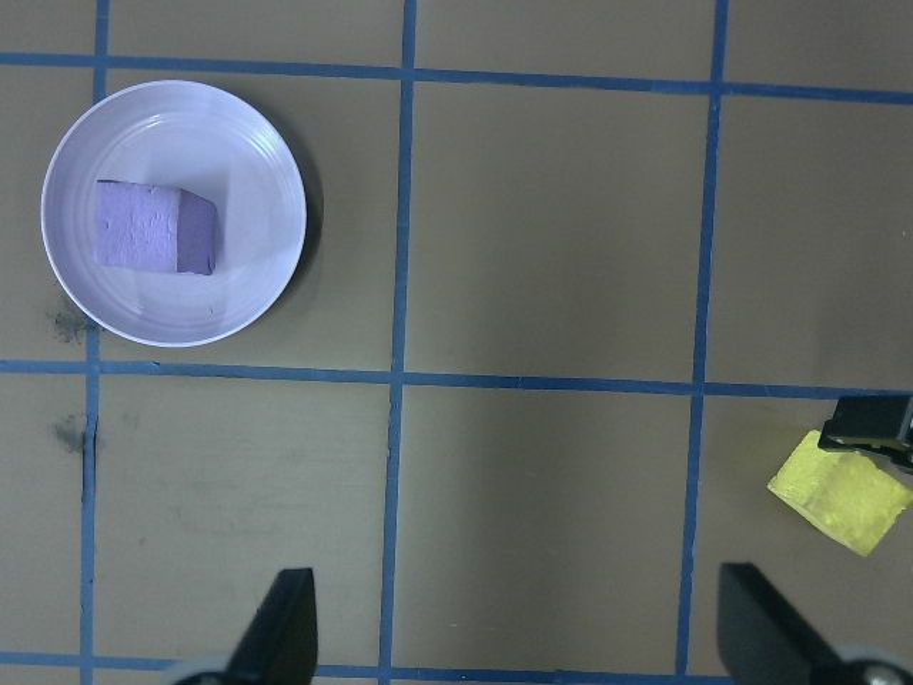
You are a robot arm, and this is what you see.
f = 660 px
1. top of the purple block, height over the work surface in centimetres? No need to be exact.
approximately 6 centimeters
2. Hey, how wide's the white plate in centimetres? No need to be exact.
approximately 20 centimeters
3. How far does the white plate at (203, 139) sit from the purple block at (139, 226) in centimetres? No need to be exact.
approximately 10 centimeters
